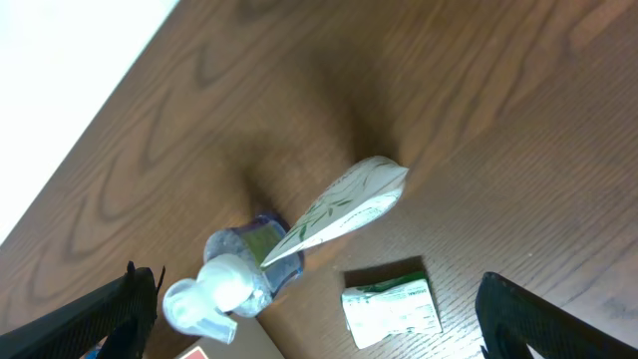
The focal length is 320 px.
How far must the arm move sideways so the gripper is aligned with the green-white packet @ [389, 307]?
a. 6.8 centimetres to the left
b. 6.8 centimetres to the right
b
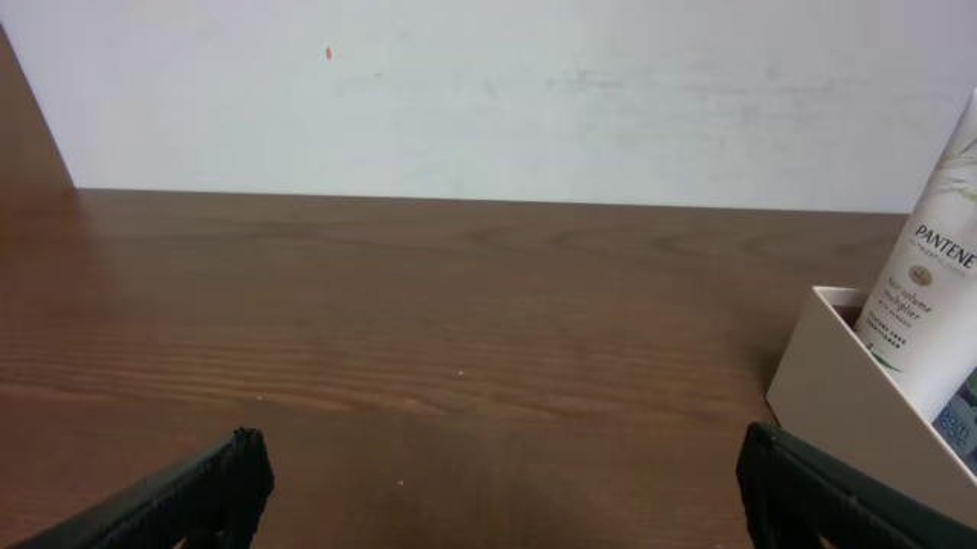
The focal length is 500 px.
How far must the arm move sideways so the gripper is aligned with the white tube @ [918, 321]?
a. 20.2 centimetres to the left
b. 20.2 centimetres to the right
b
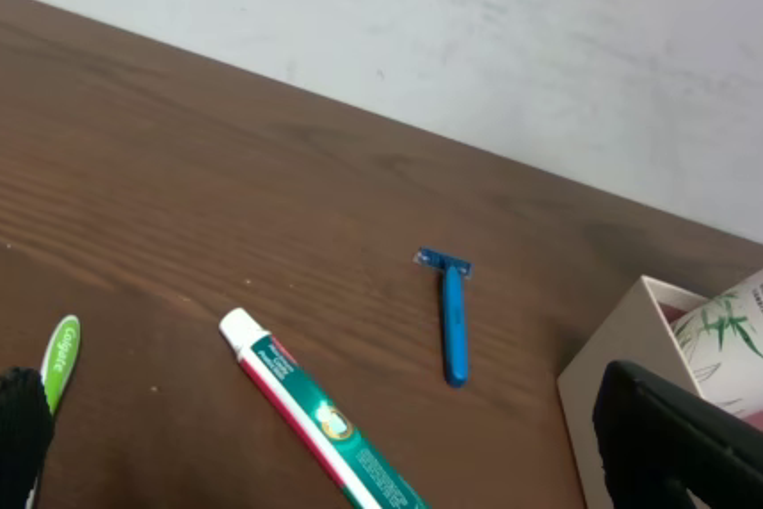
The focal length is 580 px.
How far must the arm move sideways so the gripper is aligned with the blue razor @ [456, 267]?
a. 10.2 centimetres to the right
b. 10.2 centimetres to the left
a
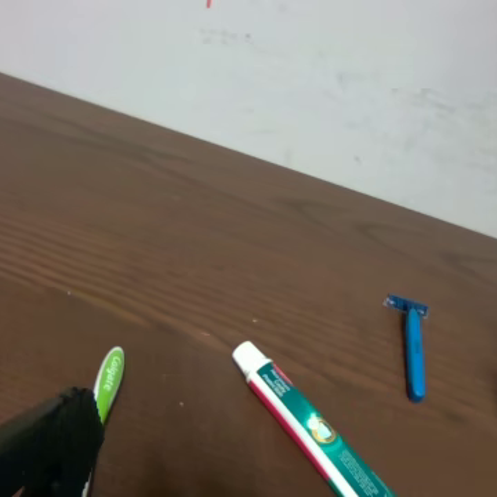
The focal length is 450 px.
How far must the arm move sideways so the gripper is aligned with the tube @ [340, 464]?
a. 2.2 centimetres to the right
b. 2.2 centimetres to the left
a
